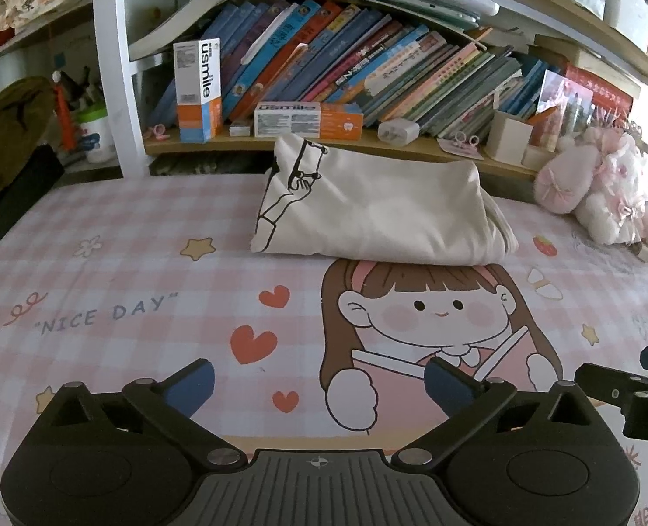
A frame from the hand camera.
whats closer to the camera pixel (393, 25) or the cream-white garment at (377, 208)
the cream-white garment at (377, 208)
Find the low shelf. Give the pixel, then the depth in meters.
(364, 145), 0.419 meters
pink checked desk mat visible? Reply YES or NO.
YES
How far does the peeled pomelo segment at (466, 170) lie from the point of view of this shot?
No peeled pomelo segment in view, so I can't say.
